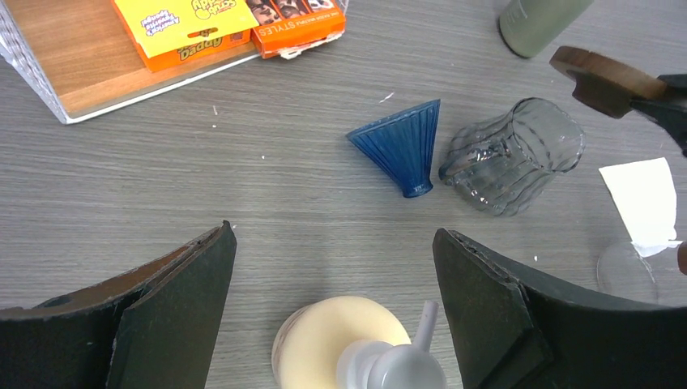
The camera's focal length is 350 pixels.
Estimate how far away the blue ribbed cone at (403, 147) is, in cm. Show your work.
Physical size ≈ 8.2 cm
Edge pixels: (391, 115), (421, 194)
Size in pixels = √((421 − 391)² + (194 − 115)²) = 85 px
Distance from the camera = focal length × physical size / size in pixels = 350 × 8.2 / 85 = 33.8 cm
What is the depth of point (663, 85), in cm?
22.0
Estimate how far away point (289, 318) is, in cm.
26.8
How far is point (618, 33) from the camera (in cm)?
56.0
